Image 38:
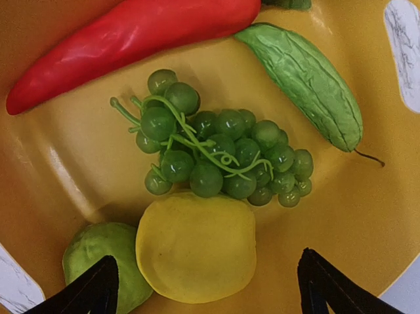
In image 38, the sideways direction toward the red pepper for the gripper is left.
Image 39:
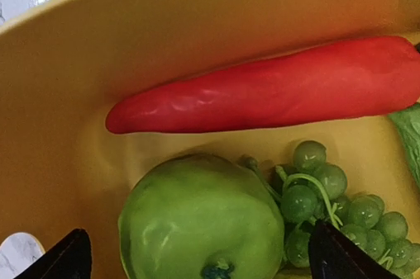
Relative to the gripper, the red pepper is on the right.
